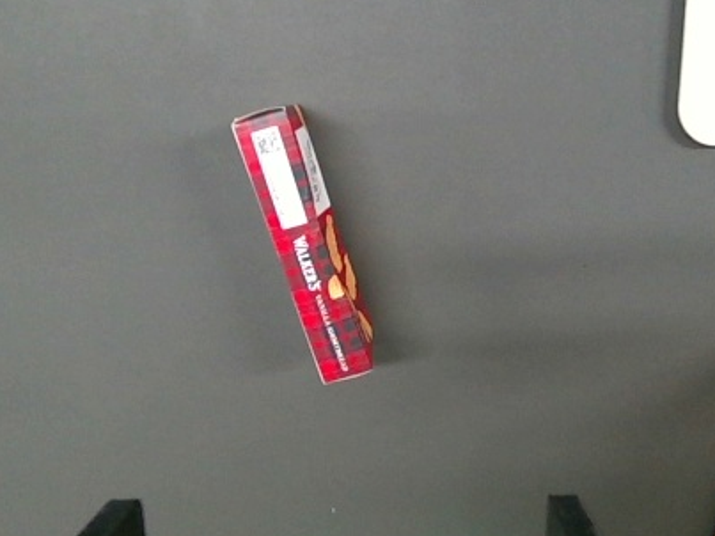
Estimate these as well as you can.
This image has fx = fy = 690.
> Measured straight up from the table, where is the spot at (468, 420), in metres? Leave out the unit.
0.000
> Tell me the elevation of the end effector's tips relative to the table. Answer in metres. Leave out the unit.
0.461
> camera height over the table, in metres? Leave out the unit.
0.601
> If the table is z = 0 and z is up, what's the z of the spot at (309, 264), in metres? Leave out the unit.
0.094
